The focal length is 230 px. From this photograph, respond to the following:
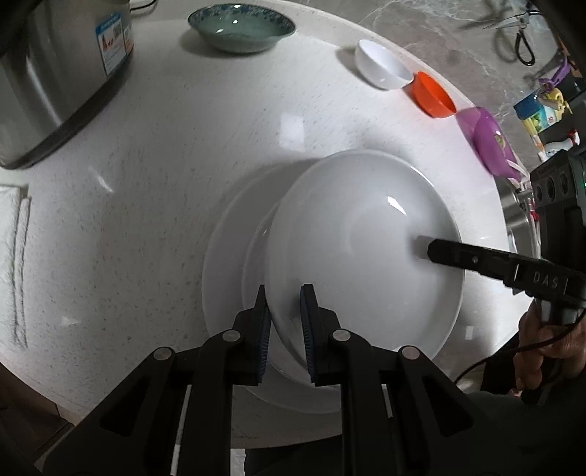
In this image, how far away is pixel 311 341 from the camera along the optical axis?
7.7 cm

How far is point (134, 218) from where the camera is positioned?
0.471 feet

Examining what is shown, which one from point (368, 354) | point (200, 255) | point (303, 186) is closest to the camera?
point (368, 354)

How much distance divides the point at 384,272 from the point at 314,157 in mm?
120

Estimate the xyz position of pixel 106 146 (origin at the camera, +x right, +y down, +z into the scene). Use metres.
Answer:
(-0.165, -0.084, 0.144)

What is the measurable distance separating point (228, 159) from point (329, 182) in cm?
9.1

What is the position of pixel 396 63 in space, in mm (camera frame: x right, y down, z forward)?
(187, -300, 268)

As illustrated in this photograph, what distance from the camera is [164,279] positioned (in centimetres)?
14.3

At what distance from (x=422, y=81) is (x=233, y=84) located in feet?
1.05

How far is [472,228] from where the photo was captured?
26.7 centimetres

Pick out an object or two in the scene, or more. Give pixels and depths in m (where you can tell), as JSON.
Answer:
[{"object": "large white bowl", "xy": [366, 238], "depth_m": 0.146}, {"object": "steel cooker", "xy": [55, 73]}, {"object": "orange bowl", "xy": [434, 95]}, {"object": "small white bowl", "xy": [382, 66]}, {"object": "folded white towel", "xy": [13, 253]}, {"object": "purple dish", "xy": [490, 139]}]

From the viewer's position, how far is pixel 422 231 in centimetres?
15.1

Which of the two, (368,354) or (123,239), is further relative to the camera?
(123,239)

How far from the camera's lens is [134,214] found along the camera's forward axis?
0.14 m

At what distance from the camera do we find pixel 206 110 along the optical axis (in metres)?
0.18

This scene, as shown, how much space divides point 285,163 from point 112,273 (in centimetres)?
16.9

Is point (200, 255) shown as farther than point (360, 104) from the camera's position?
No

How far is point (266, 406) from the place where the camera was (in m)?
0.14
